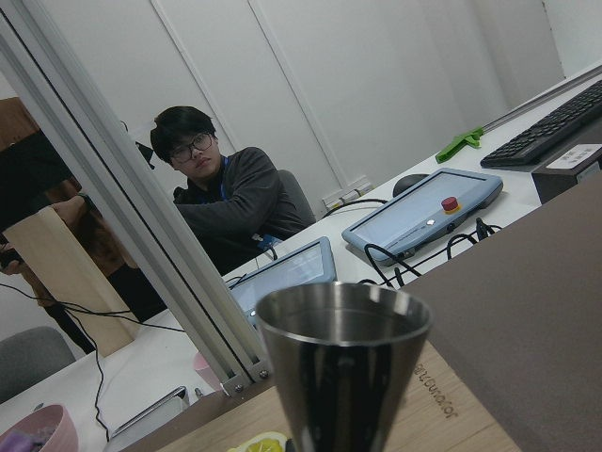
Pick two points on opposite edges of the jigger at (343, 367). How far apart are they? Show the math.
True span ≈ 4.5 cm
Edges: (272, 367), (413, 367)
Apparent span = 413 − 272 = 141 px
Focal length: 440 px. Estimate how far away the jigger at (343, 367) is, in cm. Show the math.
Distance from the camera = focal length × true span / apparent span = 440 × 4.5 / 141 = 14.0 cm
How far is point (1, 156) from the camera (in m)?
0.96
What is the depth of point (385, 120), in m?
2.45
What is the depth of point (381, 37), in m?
2.33
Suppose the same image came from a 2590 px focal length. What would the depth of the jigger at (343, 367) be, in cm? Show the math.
Distance from the camera = focal length × true span / apparent span = 2590 × 4.5 / 141 = 82.7 cm
